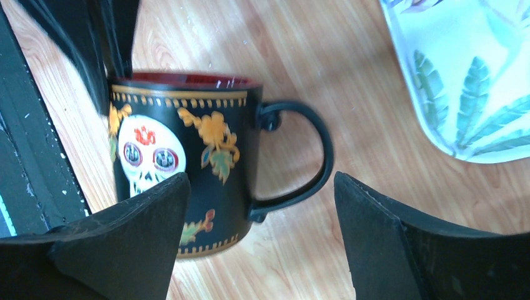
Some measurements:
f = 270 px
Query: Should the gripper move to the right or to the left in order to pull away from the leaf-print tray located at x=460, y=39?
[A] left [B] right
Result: A
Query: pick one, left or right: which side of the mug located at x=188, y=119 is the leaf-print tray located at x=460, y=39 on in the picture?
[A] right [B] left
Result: A
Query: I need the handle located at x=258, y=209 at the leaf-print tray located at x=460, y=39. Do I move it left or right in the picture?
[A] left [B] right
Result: B
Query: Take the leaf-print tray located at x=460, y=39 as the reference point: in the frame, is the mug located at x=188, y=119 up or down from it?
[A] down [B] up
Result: A
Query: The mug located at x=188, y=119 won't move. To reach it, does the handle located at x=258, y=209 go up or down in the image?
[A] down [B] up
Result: B
